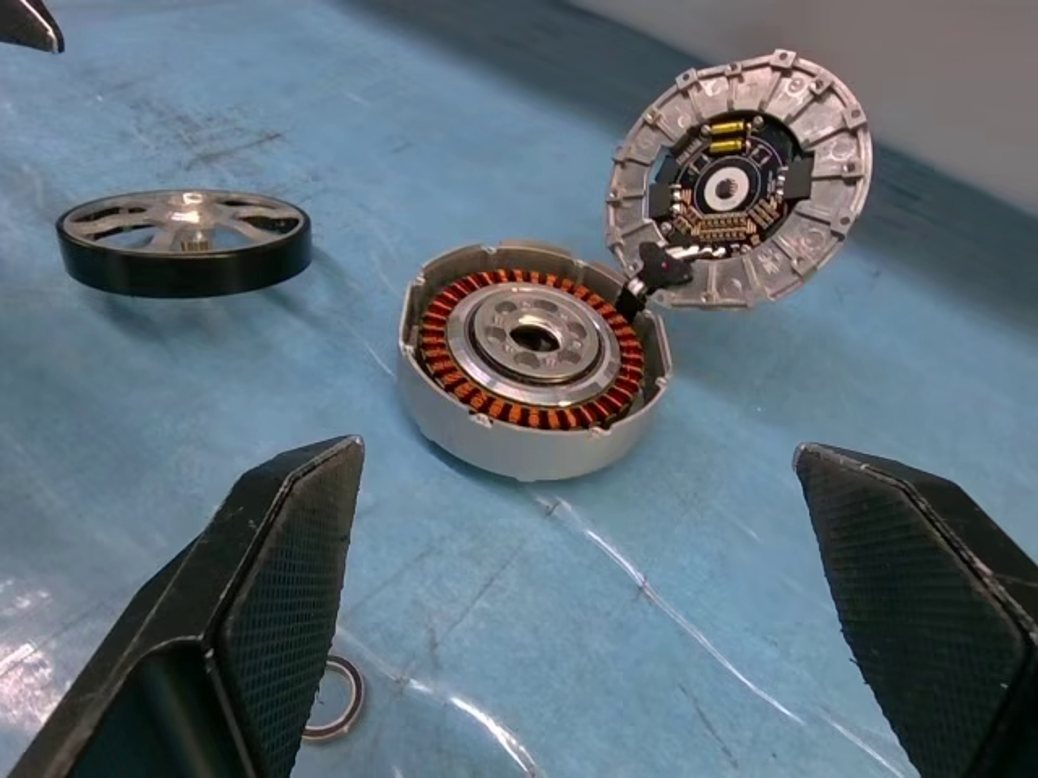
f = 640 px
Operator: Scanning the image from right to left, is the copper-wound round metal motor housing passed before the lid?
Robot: no
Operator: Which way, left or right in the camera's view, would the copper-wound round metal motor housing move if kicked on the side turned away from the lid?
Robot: right
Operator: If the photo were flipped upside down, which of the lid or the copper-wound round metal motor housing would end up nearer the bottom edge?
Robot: the lid
